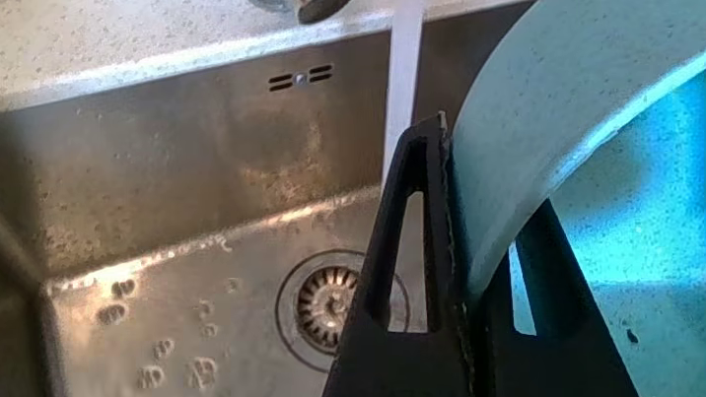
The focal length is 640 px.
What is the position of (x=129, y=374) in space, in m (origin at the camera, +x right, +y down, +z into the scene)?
(-0.171, 0.135, 0.511)

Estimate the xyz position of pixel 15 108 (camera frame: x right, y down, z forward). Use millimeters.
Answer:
(-205, -55, 401)

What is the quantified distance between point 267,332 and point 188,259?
3.77 inches

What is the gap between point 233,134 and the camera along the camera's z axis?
487 mm

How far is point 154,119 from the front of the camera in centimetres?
44.8

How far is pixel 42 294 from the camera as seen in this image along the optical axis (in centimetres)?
53.4

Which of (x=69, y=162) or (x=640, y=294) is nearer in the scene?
(x=640, y=294)

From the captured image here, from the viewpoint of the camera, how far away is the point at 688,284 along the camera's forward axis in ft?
0.601

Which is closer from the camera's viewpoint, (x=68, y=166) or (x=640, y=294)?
(x=640, y=294)

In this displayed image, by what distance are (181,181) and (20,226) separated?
0.384 ft

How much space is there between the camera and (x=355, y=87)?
0.496 metres

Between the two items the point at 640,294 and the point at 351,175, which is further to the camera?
the point at 351,175

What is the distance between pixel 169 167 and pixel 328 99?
13.1cm

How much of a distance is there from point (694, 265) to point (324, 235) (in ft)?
1.371

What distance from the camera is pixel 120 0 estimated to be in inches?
17.42

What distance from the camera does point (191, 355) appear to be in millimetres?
522

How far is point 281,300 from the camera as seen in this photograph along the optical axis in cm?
54.9
